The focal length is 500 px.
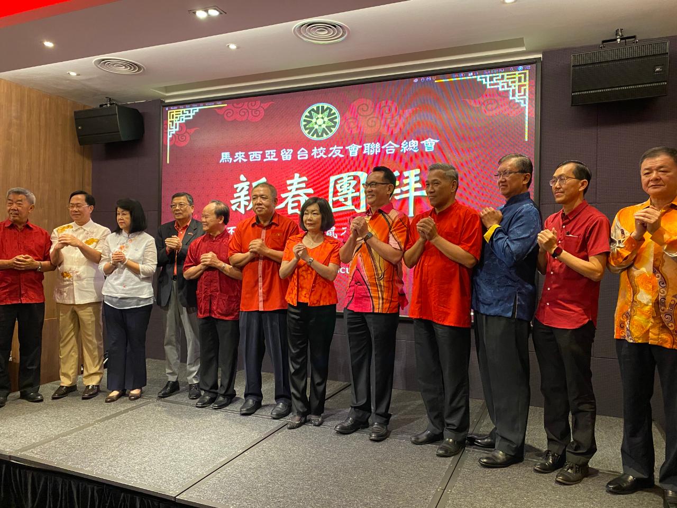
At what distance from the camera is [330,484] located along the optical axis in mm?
2412

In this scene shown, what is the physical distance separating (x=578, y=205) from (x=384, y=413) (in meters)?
1.61

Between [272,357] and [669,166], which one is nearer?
[669,166]

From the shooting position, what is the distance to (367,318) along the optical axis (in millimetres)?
2980

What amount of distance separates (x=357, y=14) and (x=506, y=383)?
2.61 metres

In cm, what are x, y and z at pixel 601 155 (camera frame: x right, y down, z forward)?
(194, -72, 367)

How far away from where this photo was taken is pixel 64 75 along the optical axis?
4.76 m

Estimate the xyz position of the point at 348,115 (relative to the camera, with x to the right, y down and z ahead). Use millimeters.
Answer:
(86, -1215, 4387)

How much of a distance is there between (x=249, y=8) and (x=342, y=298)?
2411 mm

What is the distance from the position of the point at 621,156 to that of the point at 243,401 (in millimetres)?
3294

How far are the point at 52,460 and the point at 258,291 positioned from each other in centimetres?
148

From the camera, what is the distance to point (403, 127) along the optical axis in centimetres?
420

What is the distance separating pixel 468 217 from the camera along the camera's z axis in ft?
9.00

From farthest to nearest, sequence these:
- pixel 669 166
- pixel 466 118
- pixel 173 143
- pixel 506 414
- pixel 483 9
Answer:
pixel 173 143
pixel 466 118
pixel 483 9
pixel 506 414
pixel 669 166

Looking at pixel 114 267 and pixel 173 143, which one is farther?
pixel 173 143

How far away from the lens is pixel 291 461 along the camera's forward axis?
2.67 m

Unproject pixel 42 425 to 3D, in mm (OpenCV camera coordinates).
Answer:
(-1891, 1097, 3191)

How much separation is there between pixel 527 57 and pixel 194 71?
9.51 feet

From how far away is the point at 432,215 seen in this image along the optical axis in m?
2.88

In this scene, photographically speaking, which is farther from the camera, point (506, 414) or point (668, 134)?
point (668, 134)

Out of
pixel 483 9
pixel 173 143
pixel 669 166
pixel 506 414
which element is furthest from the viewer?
pixel 173 143

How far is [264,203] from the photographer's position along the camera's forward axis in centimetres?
333

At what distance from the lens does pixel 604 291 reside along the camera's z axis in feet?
11.9
